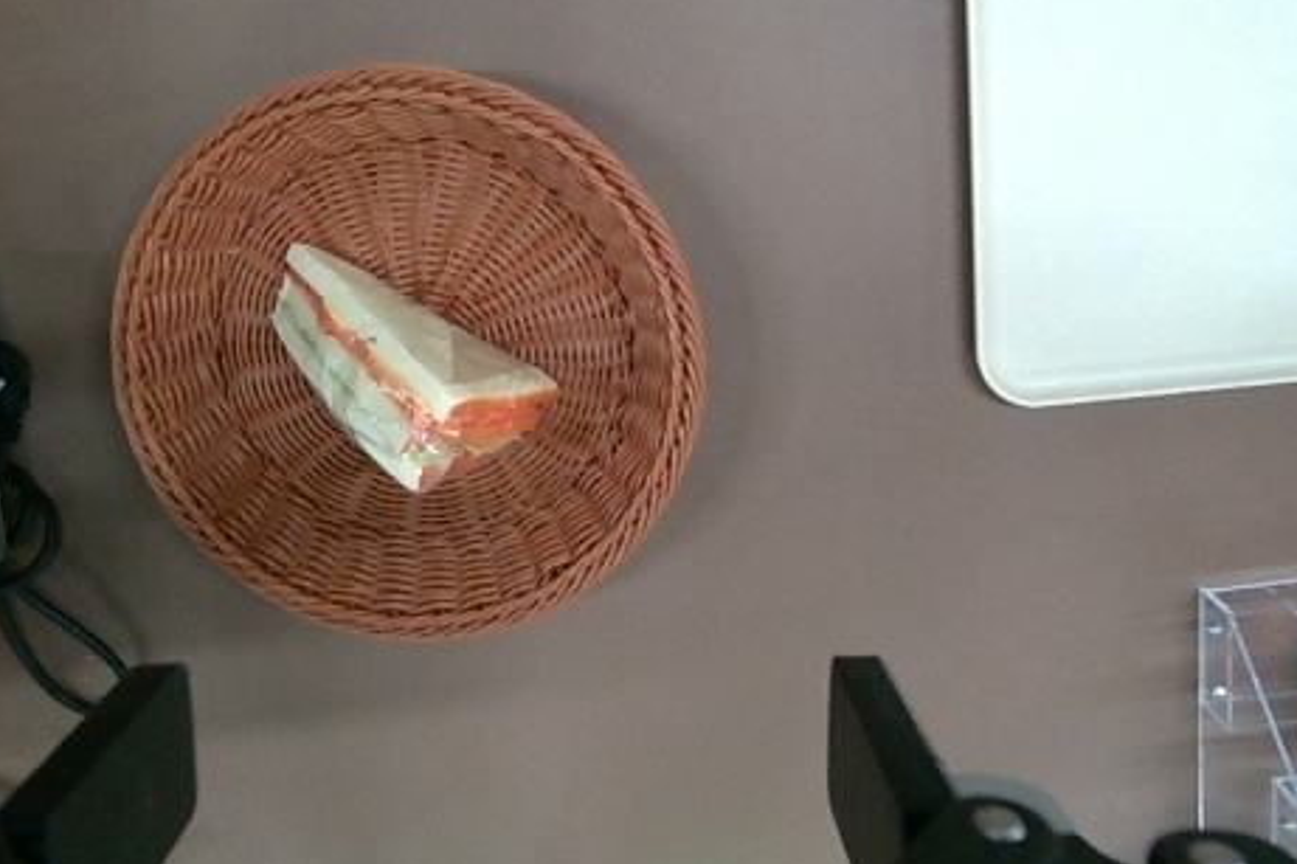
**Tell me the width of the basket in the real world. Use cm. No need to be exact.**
29 cm

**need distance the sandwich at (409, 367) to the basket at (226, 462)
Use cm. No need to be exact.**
16 cm

